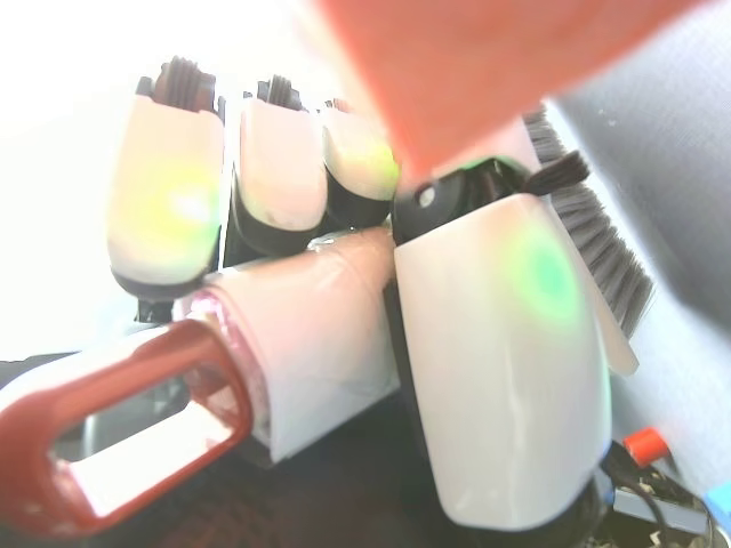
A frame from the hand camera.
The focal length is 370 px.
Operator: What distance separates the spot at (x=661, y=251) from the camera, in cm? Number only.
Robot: 18.2
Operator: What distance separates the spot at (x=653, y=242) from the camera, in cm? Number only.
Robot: 18.3
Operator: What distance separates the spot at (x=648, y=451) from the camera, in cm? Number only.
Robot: 33.5
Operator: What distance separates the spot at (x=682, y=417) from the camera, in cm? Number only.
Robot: 26.1
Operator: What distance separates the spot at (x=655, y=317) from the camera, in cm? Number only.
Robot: 22.2
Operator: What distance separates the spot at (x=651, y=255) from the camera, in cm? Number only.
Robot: 19.1
